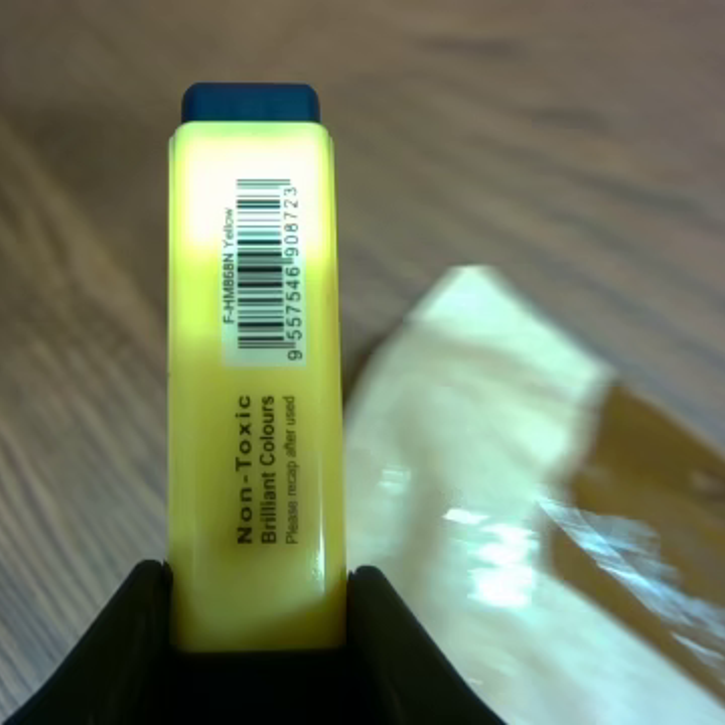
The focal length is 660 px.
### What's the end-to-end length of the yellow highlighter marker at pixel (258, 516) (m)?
It's 0.078 meters long.

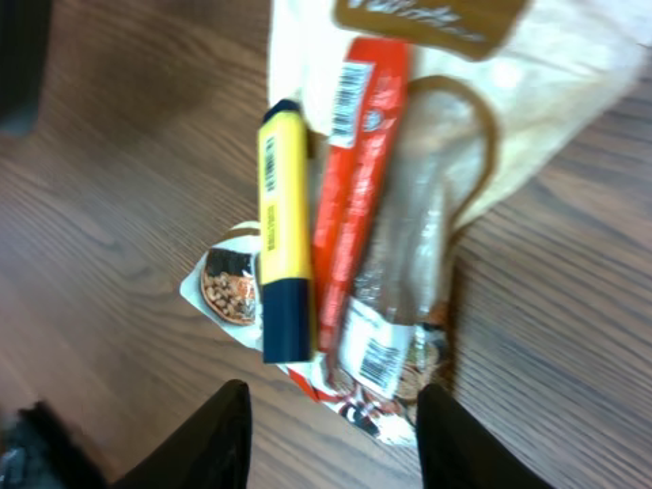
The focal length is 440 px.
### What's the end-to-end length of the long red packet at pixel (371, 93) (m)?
It's 0.107 meters long.

